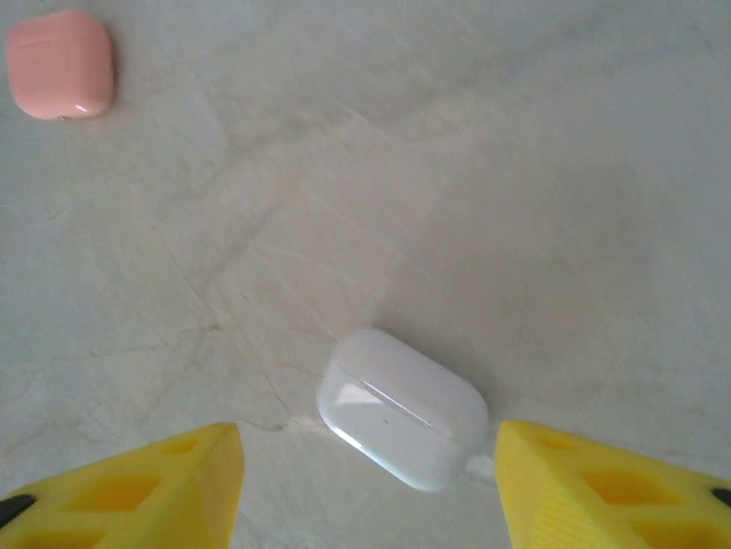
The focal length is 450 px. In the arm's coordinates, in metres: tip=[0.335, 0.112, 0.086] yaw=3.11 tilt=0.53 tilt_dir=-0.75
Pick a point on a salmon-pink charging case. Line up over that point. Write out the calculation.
Salmon-pink charging case: at (59, 52)
Where the gripper would land: (451, 349)
Offset right in the image: about -0.171 m
Offset up in the image: about 0.124 m
Image right, in the arm's axes = (cos(yaw), sin(yaw)) = (cos(3.11), sin(3.11)) = (-1.000, 0.032)
Image up, in the arm's axes = (-sin(yaw), cos(yaw)) = (-0.032, -1.000)
Move = offset right * image right + offset up * image up = -0.171 * (-1.000, 0.032) + 0.124 * (-0.032, -1.000) = (0.167, -0.129) m
Target = tip + move = (0.335, 0.112) + (0.167, -0.129) = (0.502, -0.017) m
Length of the move = sqrt(0.167^2 + (-0.129)^2) = 0.211 m
Already lined up (within 0.02 m)? 0.211 >= 0.02, so no
